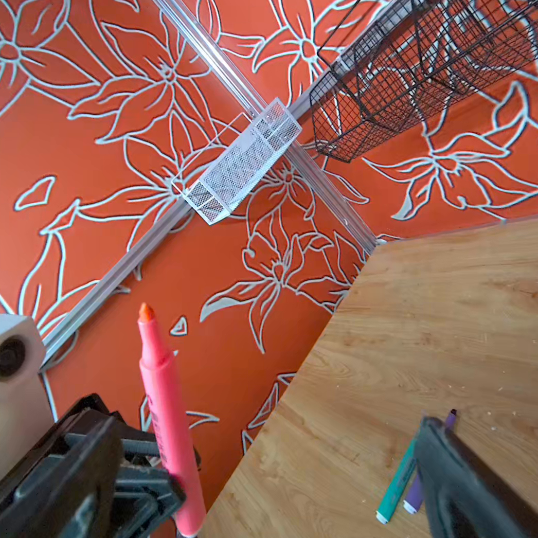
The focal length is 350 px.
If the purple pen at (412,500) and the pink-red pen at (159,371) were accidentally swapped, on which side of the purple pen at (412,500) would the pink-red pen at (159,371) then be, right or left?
right

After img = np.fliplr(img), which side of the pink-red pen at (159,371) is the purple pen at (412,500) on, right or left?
left

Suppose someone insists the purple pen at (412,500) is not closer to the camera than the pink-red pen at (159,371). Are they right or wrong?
right

